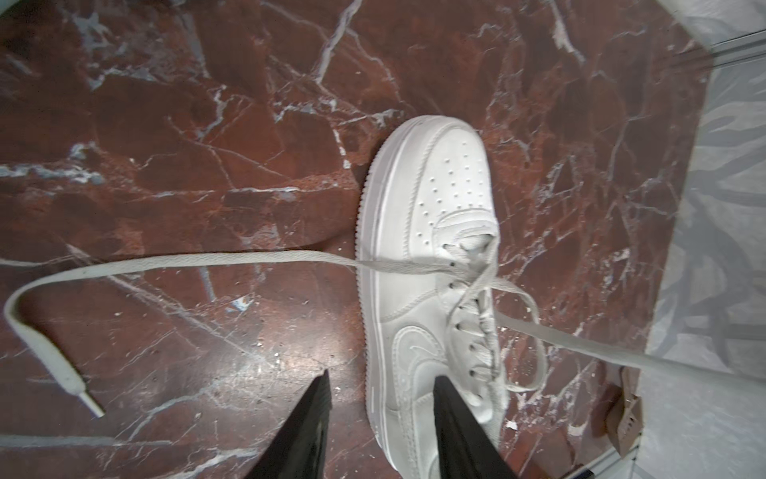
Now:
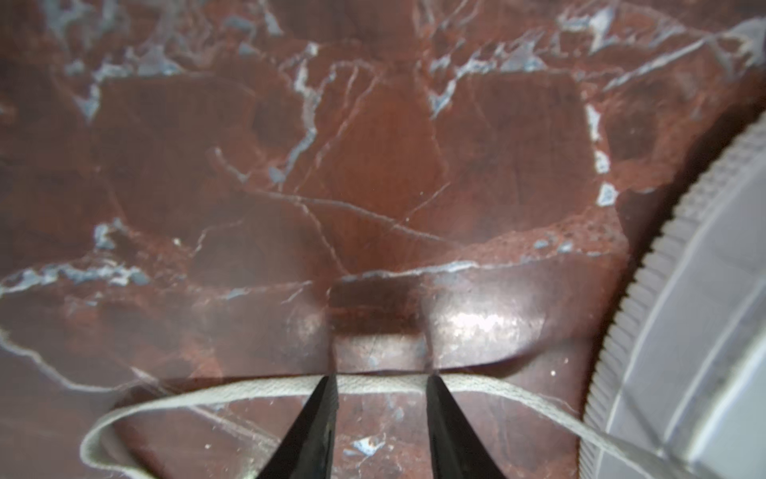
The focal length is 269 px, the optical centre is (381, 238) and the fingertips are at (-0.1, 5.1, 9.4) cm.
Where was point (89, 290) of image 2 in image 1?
[51, 184]
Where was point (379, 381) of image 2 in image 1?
[249, 254]
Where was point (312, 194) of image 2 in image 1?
[218, 146]
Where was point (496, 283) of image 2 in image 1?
[307, 199]
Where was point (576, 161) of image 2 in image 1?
[333, 149]
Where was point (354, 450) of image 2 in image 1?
[233, 307]
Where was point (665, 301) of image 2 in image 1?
[366, 201]
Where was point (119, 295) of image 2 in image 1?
[76, 189]
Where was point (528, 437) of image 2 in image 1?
[335, 292]
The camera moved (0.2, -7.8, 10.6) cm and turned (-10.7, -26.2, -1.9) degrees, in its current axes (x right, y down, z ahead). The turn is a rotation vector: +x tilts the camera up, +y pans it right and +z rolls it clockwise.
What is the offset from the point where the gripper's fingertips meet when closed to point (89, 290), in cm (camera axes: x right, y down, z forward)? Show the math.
Same point in image 1: (51, 184)
Lens distortion: small
Corrected for the turn = (51, 184) rotated by (10.7, 26.2, 1.9) degrees = (252, 148)
Disparity in x = 252 - 89 = 163 px
Pixels from centre = 252 - 381 = -129 px
Depth = (focal length * move right - pixels from centre * move ahead) / disparity = (269 * 0.2 - (-129) * 10.6) / 163 = (53.8 - (-1367.4)) / 163 = 1421.2 / 163 = 8.7 cm
Right of the camera = (x - centre x) * depth / focal length = (89 - 381) * 8.7 / 269 = -9.4 cm
Down from the camera = (y - centre y) * depth / focal length = (290 - 238) * 8.7 / 269 = 1.7 cm
From the fingertips = (right, down, depth) - fingertips = (-9.4, 1.7, 8.7) - (-0.1, 5.1, 9.4) = (-9.3, -3.4, -0.7) cm
Would the fingertips close on that exact spot? no
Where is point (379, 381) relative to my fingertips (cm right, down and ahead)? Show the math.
Same point in image 1: (249, 254)
Lens distortion: small
Corrected for the turn = (249, 254) rotated by (10.7, 26.2, 1.9) degrees = (382, 202)
Disparity in y = 202 - 381 = -179 px
Pixels from centre = 202 - 238 = -36 px
Depth = (focal length * move down - pixels from centre * move ahead) / disparity = (269 * (-7.8) - (-36) * 10.6) / (-179) = (-2098.2 - (-381.6)) / (-179) = -1716.6 / (-179) = 9.6 cm
Right of the camera ≈ -0.1 cm
Down from the camera ≈ 4.8 cm
From the fingertips = (right, down, depth) - fingertips = (-0.1, 4.8, 9.6) - (-0.1, 5.1, 9.4) = (0.0, -0.3, 0.2) cm
Would the fingertips close on that exact spot? yes
